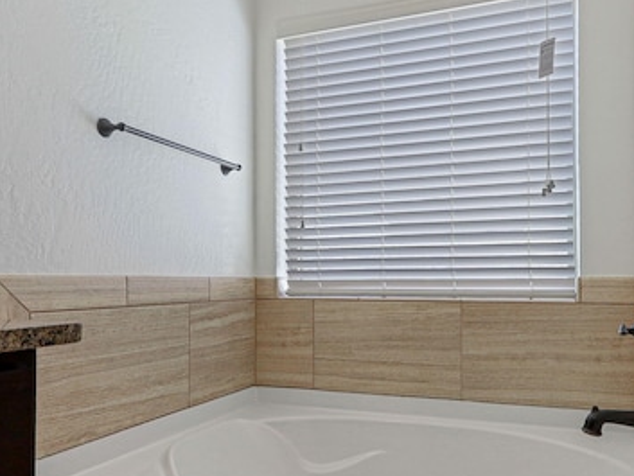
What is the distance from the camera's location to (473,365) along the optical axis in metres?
1.85

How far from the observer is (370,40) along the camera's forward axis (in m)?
2.16

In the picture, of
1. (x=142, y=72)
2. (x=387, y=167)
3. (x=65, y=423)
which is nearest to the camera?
(x=65, y=423)

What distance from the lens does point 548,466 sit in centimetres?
156

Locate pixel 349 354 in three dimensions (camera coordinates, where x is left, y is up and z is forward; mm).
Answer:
(-124, -435, 2043)

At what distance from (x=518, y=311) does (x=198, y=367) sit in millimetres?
1096

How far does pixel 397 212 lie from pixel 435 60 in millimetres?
561

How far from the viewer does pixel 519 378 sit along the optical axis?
1.78 metres

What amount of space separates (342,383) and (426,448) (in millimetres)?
414

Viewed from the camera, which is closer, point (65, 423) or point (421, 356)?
point (65, 423)

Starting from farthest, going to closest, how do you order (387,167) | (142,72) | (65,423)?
(387,167), (142,72), (65,423)

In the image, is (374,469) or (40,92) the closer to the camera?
(40,92)

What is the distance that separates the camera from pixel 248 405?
7.03 ft

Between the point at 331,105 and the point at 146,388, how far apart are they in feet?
4.03

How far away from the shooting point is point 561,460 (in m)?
1.54

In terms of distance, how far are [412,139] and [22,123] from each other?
1.22 metres

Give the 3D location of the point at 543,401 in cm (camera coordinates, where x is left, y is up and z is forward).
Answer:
(-75, -54, 174)

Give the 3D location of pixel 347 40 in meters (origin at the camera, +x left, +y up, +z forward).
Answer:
(-0.13, 0.75, 2.20)

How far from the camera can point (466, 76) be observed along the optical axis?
1.99 meters

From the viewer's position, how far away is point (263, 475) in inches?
71.8

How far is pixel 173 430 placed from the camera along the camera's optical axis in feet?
5.81

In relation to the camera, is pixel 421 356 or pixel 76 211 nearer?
pixel 76 211

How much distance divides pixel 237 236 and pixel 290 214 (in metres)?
0.23
